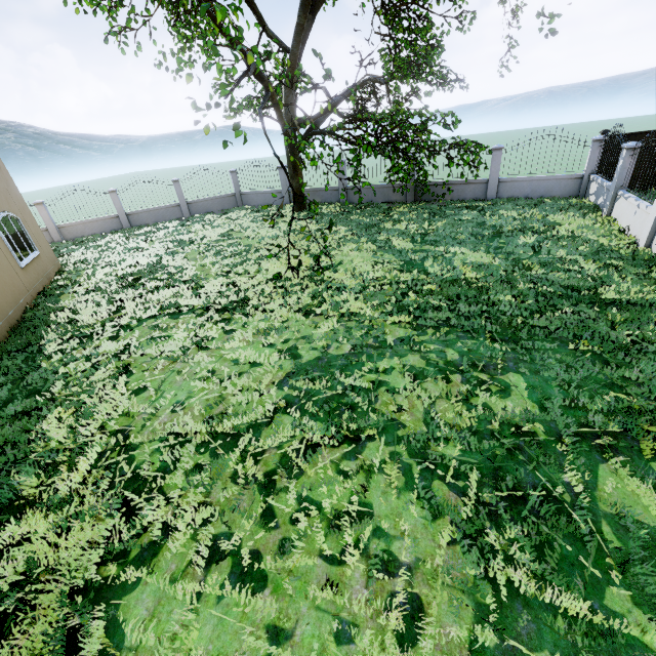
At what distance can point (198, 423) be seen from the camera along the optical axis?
5.28 metres

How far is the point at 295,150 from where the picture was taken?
15594 mm

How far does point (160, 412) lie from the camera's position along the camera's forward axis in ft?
18.8

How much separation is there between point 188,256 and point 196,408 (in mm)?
9770

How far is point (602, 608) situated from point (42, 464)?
23.1 ft

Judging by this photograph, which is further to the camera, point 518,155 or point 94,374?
point 518,155

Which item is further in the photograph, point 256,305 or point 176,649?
point 256,305

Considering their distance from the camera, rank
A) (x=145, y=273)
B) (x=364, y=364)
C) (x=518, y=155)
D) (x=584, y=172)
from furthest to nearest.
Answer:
(x=518, y=155) → (x=584, y=172) → (x=145, y=273) → (x=364, y=364)

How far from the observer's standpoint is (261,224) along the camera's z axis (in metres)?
16.5

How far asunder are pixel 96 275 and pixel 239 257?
5.34 meters

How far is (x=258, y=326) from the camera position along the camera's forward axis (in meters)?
7.84

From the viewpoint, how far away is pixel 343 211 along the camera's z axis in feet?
55.7

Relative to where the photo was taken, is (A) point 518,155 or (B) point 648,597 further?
(A) point 518,155

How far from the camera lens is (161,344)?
754 centimetres

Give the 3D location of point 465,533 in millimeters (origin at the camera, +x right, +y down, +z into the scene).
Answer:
(1506, 2246, 3584)

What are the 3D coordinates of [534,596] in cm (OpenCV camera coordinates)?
(191, 248, 304)

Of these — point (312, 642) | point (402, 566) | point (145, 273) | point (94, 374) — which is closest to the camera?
point (312, 642)

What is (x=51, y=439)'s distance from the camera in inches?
212

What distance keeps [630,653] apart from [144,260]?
15341mm

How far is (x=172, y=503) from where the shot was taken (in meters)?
4.21

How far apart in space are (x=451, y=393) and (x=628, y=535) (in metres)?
2.43

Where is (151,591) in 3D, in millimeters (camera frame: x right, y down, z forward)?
(-1908, 2848, 3539)

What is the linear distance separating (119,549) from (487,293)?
26.6 feet
